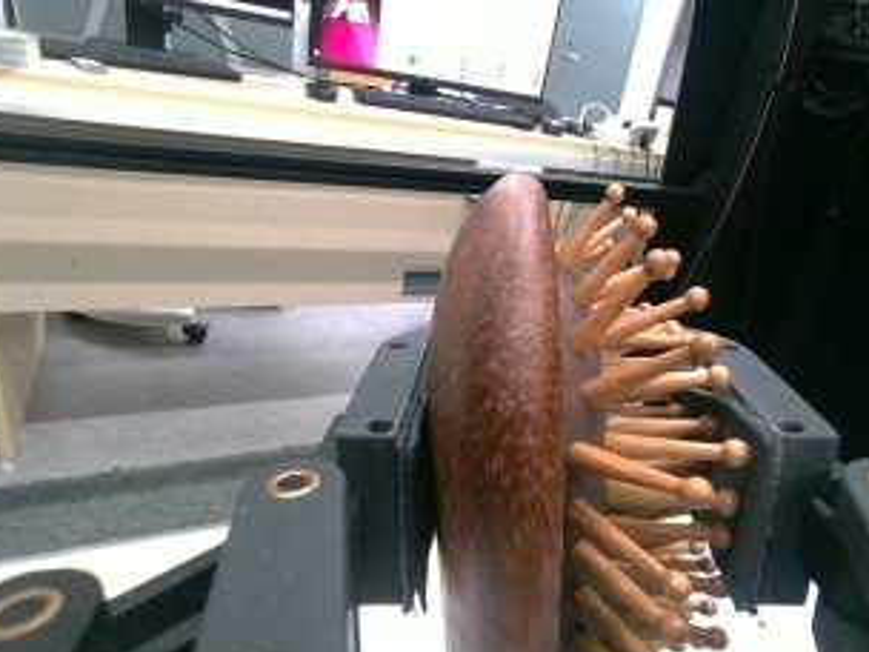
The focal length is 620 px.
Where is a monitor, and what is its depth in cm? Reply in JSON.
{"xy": [470, 47], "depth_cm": 155.0}
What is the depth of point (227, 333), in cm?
182.3
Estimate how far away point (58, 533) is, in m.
1.099
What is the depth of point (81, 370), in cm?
153.3
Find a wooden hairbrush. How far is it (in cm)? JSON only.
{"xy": [584, 516], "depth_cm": 8.7}
